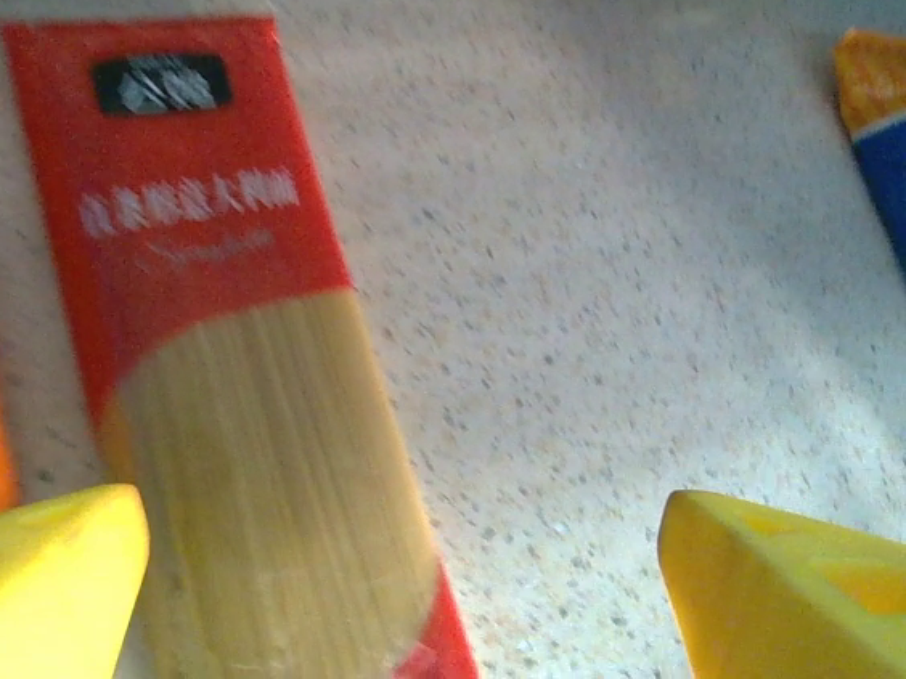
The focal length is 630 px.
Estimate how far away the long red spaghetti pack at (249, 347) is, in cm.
17.9
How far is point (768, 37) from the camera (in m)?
0.368
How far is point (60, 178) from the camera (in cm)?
17.7
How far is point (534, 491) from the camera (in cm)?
22.8
